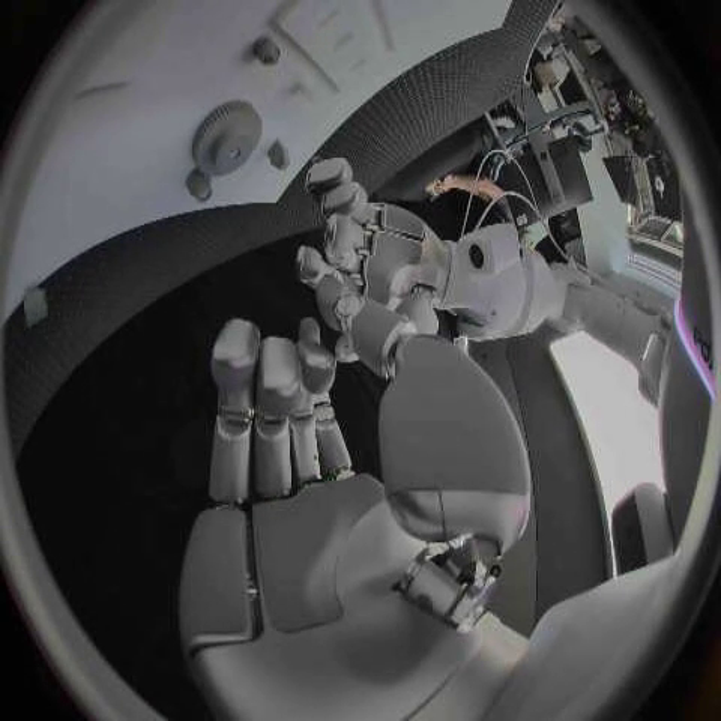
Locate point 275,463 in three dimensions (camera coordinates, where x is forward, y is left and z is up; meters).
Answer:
(0.086, 0.037, -0.039)

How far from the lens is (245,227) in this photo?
275mm

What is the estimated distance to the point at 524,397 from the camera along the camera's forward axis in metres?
1.499

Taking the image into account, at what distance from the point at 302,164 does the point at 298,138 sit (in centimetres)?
5.6

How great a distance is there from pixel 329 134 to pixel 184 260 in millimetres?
237

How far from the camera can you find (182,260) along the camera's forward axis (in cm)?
20.2

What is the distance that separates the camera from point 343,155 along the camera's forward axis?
0.277 m

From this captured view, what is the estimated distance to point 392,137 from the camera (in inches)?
11.86

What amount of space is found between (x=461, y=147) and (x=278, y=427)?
58.84 inches

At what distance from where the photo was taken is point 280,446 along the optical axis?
90 millimetres

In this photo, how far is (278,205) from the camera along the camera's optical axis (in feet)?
0.951

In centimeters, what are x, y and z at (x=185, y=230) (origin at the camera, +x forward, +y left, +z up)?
(16.6, 19.5, 11.9)

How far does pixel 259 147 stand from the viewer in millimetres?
147

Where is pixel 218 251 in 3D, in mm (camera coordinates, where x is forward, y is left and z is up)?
(266, 220, 141)

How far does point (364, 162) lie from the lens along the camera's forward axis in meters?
0.347
